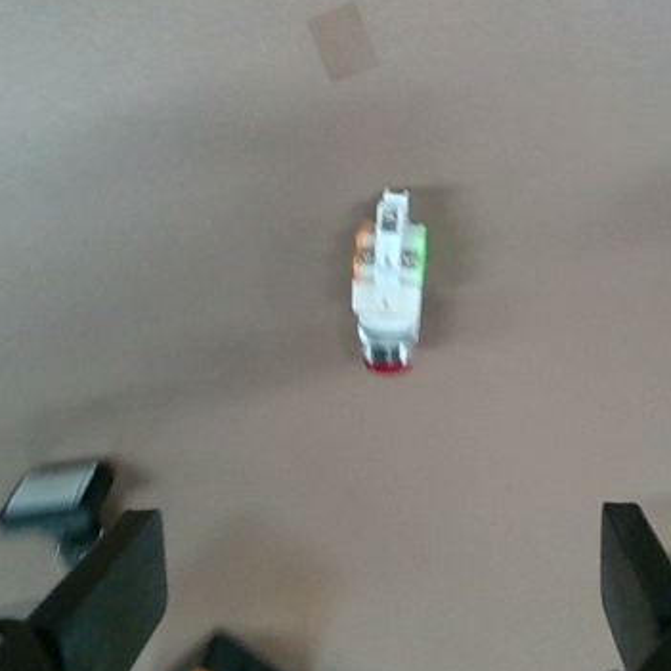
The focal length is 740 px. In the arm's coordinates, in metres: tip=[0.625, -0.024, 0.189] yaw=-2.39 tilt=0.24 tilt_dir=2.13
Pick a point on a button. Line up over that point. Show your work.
Button: at (389, 283)
Where the gripper would land: (431, 240)
Gap right in the picture ≈ -0.017 m
Gap up in the picture ≈ -0.010 m
Picture right, in the arm's axes = (cos(yaw), sin(yaw)) = (cos(-2.39), sin(-2.39)) = (-0.731, -0.683)
Picture up, in the arm's axes = (-sin(yaw), cos(yaw)) = (0.683, -0.731)
Move = gap right × picture right + gap up × picture up = -0.017 × (-0.731, -0.683) + (-0.010) × (0.683, -0.731) = (0.006, 0.019) m
New position = tip + move = (0.625, -0.024) + (0.006, 0.019) = (0.631, -0.005) m
Distance to move = √(0.006² + 0.019²) = 0.01992 m
Lined up before moving (within 0.02 m)? 0.01992 < 0.02, so yes
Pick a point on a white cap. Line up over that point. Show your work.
White cap: at (56, 494)
Where the gripper would land: (431, 240)
Gap right in the picture ≈ -0.196 m
Gap up in the picture ≈ -0.131 m
Picture right, in the arm's axes = (cos(yaw), sin(yaw)) = (cos(-2.39), sin(-2.39)) = (-0.731, -0.683)
Picture up, in the arm's axes = (-sin(yaw), cos(yaw)) = (0.683, -0.731)
Move = gap right × picture right + gap up × picture up = -0.196 × (-0.731, -0.683) + (-0.131) × (0.683, -0.731) = (0.054, 0.230) m
New position = tip + move = (0.625, -0.024) + (0.054, 0.230) = (0.679, 0.206) m
Distance to move = √(0.054² + 0.230²) = 0.236 m
Lined up before moving (within 0.02 m)? 0.236 ≥ 0.02, so no
